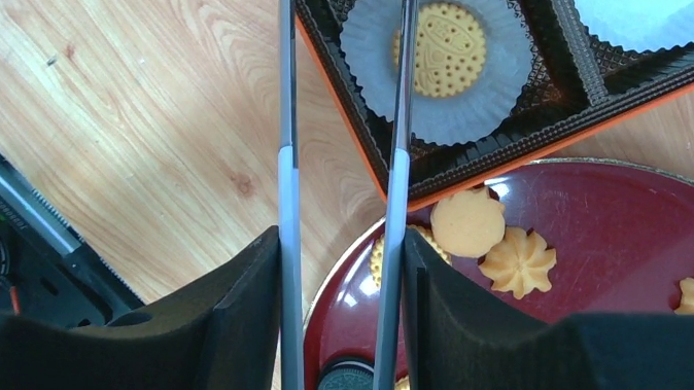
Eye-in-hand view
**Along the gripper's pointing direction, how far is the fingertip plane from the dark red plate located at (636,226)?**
Approximately 5.8 cm.

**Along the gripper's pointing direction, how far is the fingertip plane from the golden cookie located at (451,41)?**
Approximately 11.5 cm.

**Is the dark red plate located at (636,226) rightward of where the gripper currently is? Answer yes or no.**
Yes

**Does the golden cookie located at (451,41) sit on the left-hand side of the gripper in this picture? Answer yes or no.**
No

